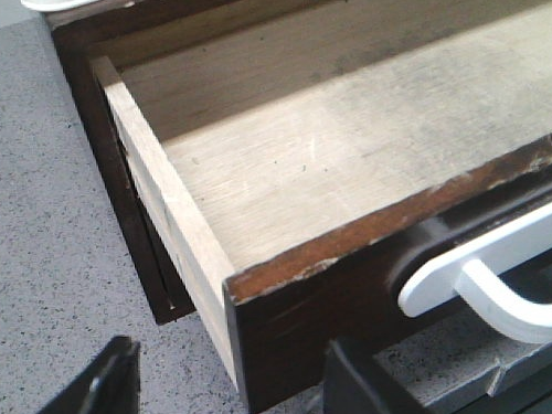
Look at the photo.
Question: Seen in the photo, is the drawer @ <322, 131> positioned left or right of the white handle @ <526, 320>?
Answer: Left.

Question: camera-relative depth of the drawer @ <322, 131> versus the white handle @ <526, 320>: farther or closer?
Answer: Farther.

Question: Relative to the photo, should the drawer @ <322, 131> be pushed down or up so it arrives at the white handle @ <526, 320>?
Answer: Down.

